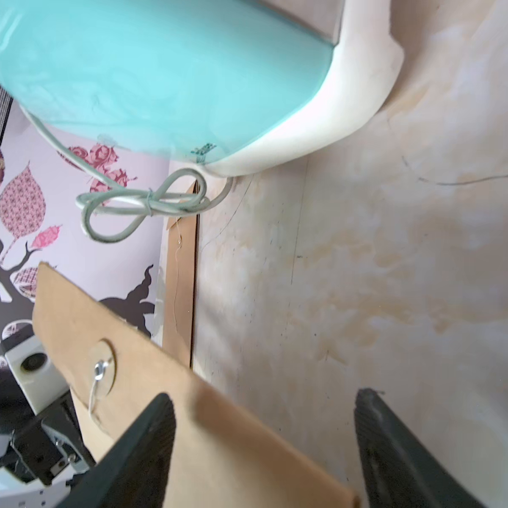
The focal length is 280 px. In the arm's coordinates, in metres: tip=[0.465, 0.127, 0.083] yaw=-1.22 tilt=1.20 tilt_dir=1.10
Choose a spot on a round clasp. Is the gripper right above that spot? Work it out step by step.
Round clasp: pixel (102, 365)
Spot straight below the gripper: (397, 389)
Gap right in the image ≈ -0.100 m
Gap up in the image ≈ 0.006 m
Image right, in the arm's axes = (cos(yaw), sin(yaw)) = (cos(-1.22), sin(-1.22)) = (0.344, -0.939)
Image up, in the arm's axes = (-sin(yaw), cos(yaw)) = (0.939, 0.344)
Move = gap right × image right + gap up × image up = -0.100 × (0.344, -0.939) + 0.006 × (0.939, 0.344) = (-0.029, 0.096) m
Goal = tip + move = (0.465, 0.127) + (-0.029, 0.096) = (0.436, 0.223) m
Length of the move = √((-0.029)² + 0.096²) = 0.100 m
Lined up (within 0.02 m)? 0.100 ≥ 0.02, so no
